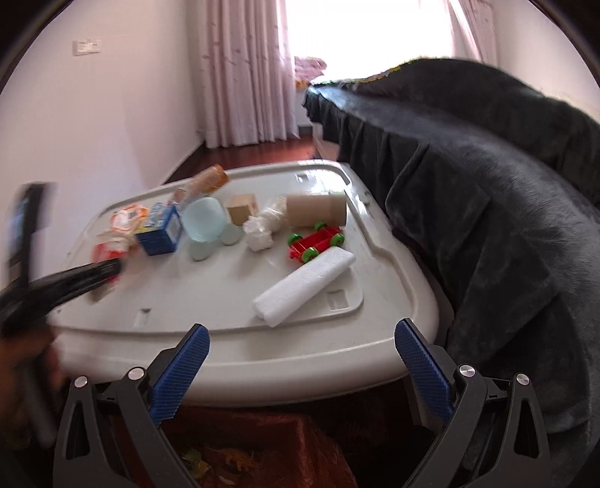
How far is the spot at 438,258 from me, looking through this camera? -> 9.9 in
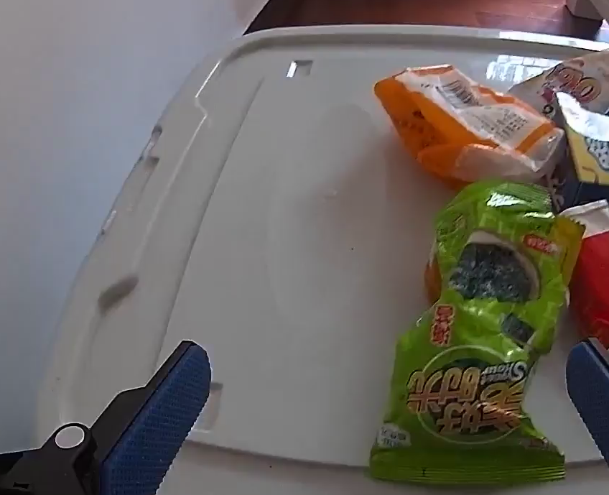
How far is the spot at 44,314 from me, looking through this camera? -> 19.6 in
